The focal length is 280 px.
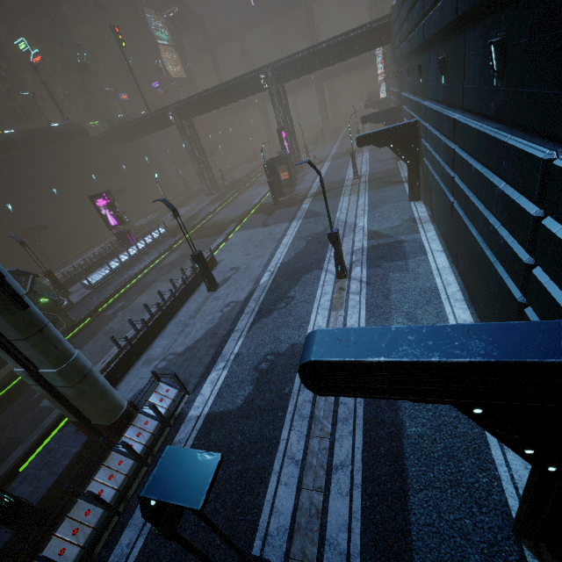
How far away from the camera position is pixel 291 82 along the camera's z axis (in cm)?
6053

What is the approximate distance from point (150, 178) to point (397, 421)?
2084 inches

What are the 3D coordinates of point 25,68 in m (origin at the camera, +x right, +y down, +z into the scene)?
(-42.19, -34.95, 46.31)

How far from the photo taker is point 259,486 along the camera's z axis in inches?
278

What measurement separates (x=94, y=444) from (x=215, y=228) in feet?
79.6

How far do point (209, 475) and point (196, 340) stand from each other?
38.0ft

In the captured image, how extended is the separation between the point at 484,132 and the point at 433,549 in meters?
8.90

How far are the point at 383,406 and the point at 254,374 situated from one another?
14.8 ft

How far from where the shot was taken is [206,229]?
3173 cm

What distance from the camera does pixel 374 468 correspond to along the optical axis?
6676 millimetres

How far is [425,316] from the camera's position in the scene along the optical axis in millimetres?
10195

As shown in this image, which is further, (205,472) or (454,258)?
(454,258)

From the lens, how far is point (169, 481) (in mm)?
2000

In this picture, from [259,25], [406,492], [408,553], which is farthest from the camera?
[259,25]

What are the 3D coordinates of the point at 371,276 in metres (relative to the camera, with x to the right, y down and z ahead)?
(4.28, -0.23, 13.23)

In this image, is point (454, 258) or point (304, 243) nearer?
point (454, 258)

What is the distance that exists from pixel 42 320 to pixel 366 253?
534 inches

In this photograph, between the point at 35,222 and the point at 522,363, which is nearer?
the point at 522,363

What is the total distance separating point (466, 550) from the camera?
518 cm

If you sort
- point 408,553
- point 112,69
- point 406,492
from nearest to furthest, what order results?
point 408,553 < point 406,492 < point 112,69

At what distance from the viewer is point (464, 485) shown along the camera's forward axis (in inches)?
234

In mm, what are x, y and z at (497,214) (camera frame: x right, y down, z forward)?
(4905, -1502, 6367)

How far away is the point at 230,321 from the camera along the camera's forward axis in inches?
528
